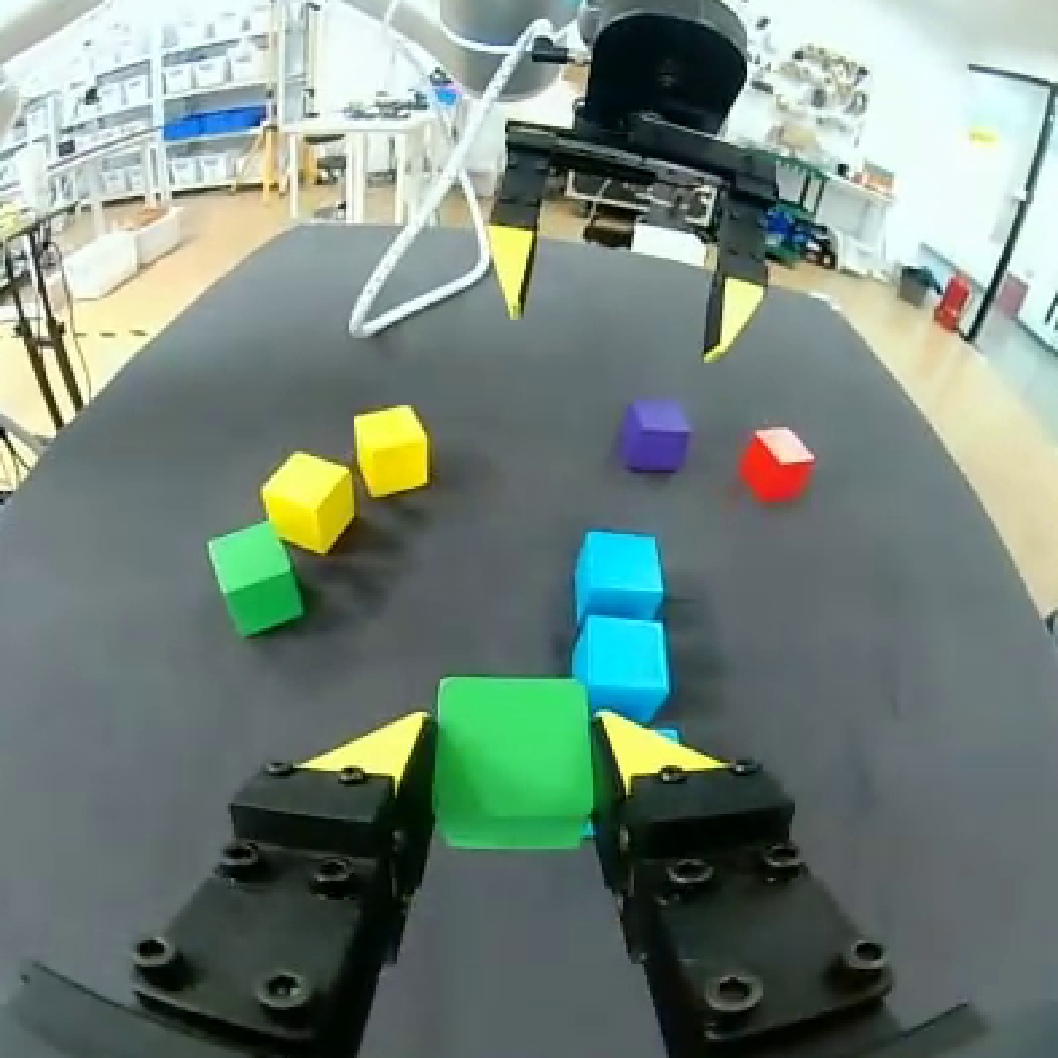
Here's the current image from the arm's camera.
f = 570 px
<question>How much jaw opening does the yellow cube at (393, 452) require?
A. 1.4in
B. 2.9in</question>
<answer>A</answer>
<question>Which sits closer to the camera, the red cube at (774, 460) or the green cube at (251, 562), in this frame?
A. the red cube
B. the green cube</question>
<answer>B</answer>
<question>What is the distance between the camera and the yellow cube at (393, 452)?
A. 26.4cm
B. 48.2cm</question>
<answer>A</answer>
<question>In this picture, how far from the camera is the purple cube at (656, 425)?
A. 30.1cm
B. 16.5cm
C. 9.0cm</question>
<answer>A</answer>
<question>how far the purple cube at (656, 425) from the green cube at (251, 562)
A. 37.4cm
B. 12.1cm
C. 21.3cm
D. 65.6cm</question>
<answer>C</answer>
